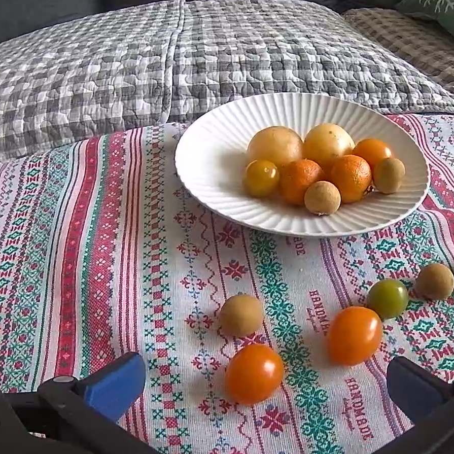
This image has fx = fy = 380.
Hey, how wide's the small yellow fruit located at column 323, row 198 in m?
approximately 0.026 metres

